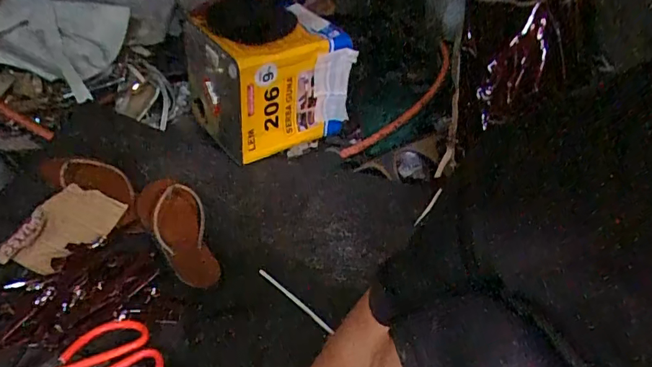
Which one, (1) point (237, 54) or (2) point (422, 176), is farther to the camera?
(2) point (422, 176)

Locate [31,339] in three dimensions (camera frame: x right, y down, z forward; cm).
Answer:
(-36.2, 19.1, 57.4)

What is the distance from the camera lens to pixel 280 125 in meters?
1.03

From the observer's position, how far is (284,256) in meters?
0.84

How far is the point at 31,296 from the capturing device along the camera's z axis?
0.62 metres

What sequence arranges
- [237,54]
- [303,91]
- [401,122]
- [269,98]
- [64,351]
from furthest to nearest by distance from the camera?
[401,122] → [303,91] → [269,98] → [237,54] → [64,351]

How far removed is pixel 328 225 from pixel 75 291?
0.42m

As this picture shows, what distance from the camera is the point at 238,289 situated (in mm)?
715

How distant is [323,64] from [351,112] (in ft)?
0.48

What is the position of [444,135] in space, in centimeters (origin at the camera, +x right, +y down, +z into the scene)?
(28.2, -11.5, 111.8)

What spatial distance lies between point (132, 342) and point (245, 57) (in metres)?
0.51

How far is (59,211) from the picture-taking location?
741 millimetres

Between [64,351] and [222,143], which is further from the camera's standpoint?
[222,143]

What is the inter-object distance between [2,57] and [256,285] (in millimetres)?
698

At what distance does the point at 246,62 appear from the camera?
2.821 ft

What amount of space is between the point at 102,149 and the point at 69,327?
502mm

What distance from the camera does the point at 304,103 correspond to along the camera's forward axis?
104.3 centimetres

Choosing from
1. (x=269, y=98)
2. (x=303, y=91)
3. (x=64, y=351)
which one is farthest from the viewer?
(x=303, y=91)

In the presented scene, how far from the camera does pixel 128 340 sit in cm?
58.1

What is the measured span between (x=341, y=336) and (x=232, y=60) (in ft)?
1.79

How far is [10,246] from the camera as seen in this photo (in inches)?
26.92

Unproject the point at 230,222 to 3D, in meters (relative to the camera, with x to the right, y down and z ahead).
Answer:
(-0.159, 0.066, 0.780)
